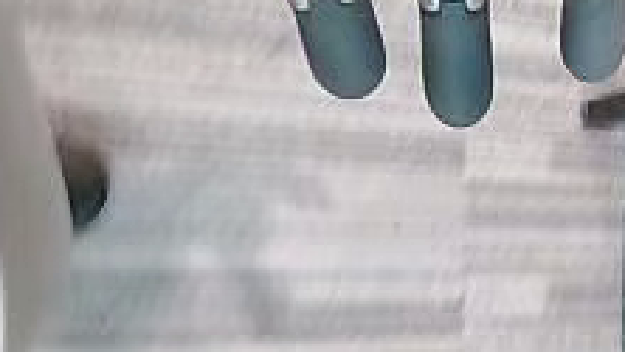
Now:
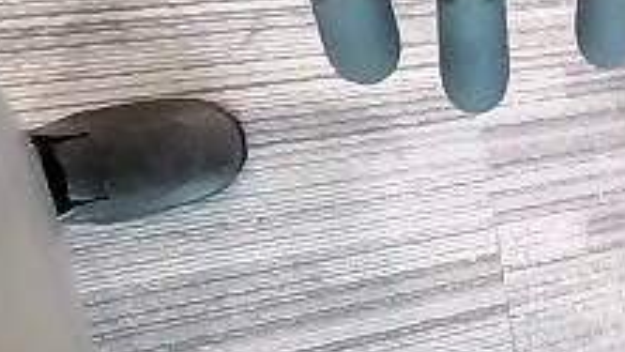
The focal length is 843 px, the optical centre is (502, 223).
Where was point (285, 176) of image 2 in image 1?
[274, 189]
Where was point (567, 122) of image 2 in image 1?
[544, 192]
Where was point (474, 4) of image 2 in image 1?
moved
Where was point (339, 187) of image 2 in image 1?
[323, 211]
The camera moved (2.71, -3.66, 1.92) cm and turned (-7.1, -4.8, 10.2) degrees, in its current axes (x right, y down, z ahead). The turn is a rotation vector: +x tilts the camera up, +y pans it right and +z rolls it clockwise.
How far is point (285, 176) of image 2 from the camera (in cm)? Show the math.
In image 1: (274, 189)
Lens distortion: small
Without the rotation = (274, 189) rotated by (7.1, 4.8, -10.2) degrees = (335, 120)
Disparity in y = 120 - 176 = -56 px
Pixels from centre = 120 - 223 = -103 px
Depth = (focal length * move down - pixels from centre * move ahead) / disparity = (843 * (-3.66) - (-103) * 1.92) / (-56) = (-3085.38 - (-197.76)) / (-56) = -2887.62 / (-56) = 51.6 cm
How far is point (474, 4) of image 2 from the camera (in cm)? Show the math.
In image 1: it moved, so can't triangulate
Depth ≈ 15.0 cm
